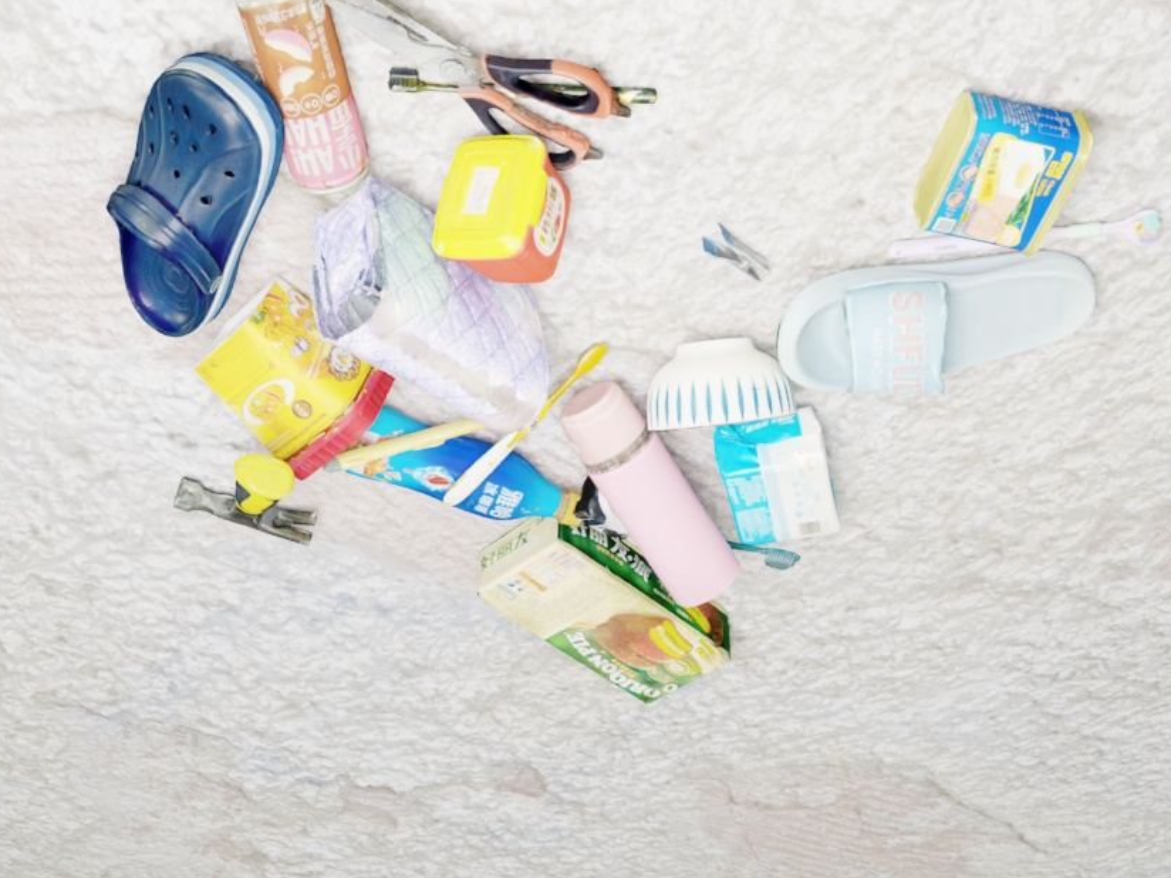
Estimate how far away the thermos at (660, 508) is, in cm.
108.8
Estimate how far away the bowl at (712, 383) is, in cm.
102.6
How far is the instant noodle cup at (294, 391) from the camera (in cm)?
103.3
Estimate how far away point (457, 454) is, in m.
1.09
